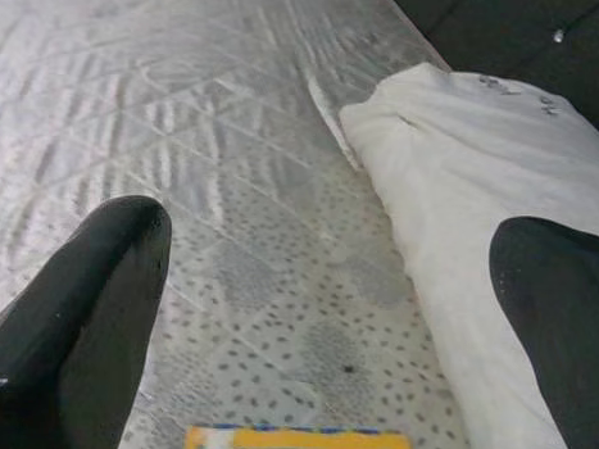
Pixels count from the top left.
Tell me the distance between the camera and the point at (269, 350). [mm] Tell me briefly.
Maybe 499 millimeters.
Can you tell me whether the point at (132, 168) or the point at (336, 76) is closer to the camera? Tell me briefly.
I'd say the point at (132, 168).
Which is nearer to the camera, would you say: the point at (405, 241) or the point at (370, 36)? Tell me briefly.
That's the point at (405, 241).
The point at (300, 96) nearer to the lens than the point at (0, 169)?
no
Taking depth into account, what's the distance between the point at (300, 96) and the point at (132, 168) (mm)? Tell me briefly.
It comes to 338 millimeters.
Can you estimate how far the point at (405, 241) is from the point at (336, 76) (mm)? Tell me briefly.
~499 millimeters
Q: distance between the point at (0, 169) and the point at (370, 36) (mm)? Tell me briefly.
roughly 789 millimeters
